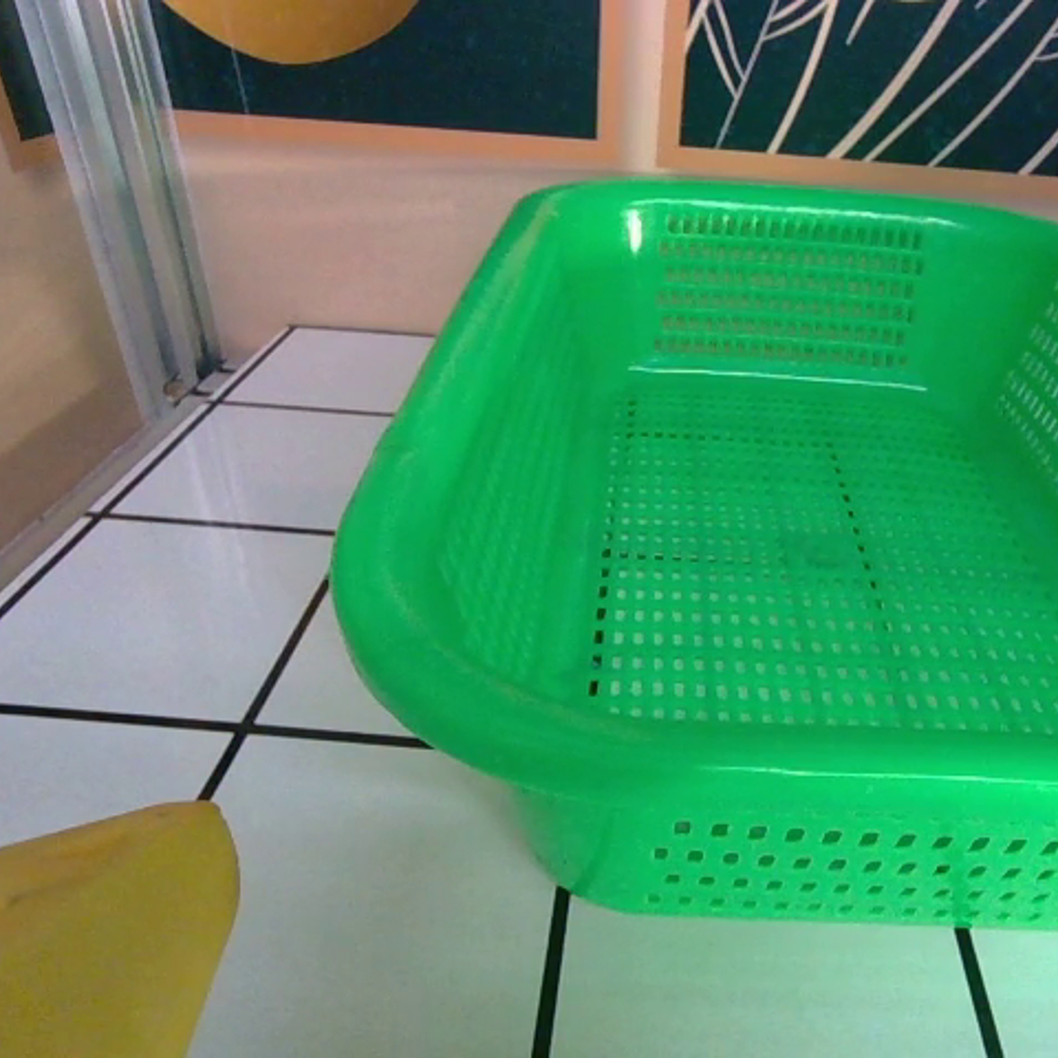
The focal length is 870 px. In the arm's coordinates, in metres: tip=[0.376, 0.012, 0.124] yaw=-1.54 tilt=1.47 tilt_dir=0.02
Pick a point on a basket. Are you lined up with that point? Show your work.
Basket: at (843, 545)
Spot straight below the gripper: below the image
Error right in the image ≈ 0.080 m
Error up in the image ≈ 0.225 m
Image right, in the arm's axes = (cos(yaw), sin(yaw)) = (cos(-1.54), sin(-1.54)) = (0.031, -1.000)
Image up, in the arm's axes = (-sin(yaw), cos(yaw)) = (1.000, 0.031)
Move = error right × image right + error up × image up = 0.080 × (0.031, -1.000) + 0.225 × (1.000, 0.031) = (0.227, -0.073) m
Target = tip + move = (0.376, 0.012) + (0.227, -0.073) = (0.603, -0.061) m
Length of the move = √(0.227² + (-0.073)²) = 0.238 m
Lined up (within 0.02 m)? 0.238 ≥ 0.02, so no
